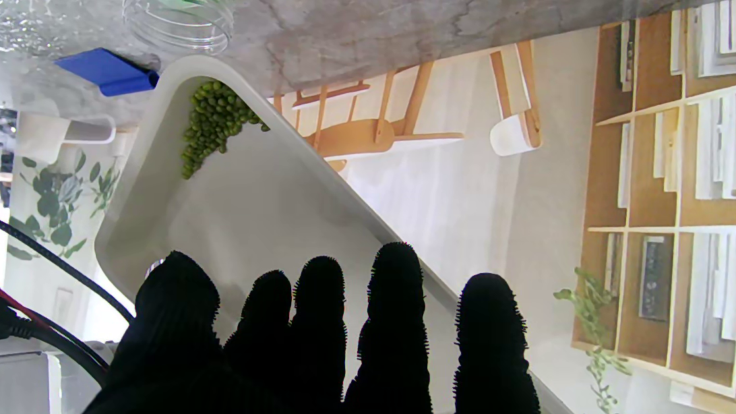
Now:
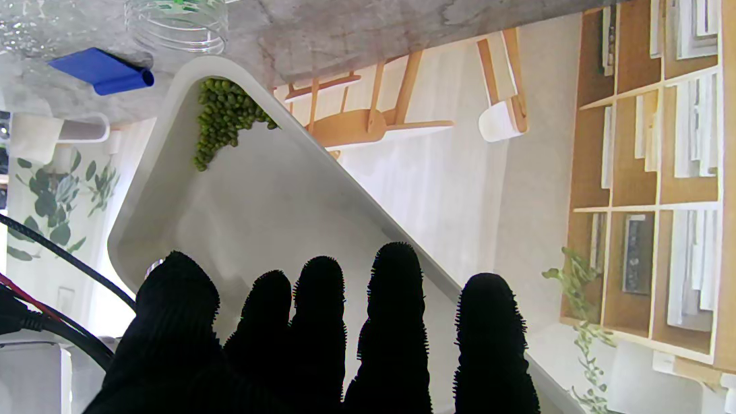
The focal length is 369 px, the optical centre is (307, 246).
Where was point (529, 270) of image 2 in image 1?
[540, 291]
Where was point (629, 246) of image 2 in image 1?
[646, 269]
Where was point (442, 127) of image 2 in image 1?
[452, 139]
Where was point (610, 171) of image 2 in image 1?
[627, 190]
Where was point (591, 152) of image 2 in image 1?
[607, 170]
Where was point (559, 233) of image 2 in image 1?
[572, 253]
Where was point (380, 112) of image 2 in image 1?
[389, 123]
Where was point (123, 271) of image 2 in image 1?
[114, 275]
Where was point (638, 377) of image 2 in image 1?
[654, 408]
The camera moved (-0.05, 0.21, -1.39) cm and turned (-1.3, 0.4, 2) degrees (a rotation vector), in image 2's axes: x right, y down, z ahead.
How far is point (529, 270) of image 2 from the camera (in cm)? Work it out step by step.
Same point in image 1: (540, 291)
Lens distortion: small
Without the rotation = (540, 291) rotated by (1.3, -0.4, -2) degrees = (537, 274)
Shift in x = 537 − 529 = 8 px, too small to triangulate
Depth by eye ≈ 38.9 cm
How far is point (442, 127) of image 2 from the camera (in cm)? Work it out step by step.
Same point in image 1: (452, 139)
Lens distortion: small
Without the rotation = (452, 139) rotated by (1.3, -0.4, -2) degrees = (446, 125)
Shift in x = 446 − 442 = 4 px, too small to triangulate
Depth by eye ≈ 47.5 cm
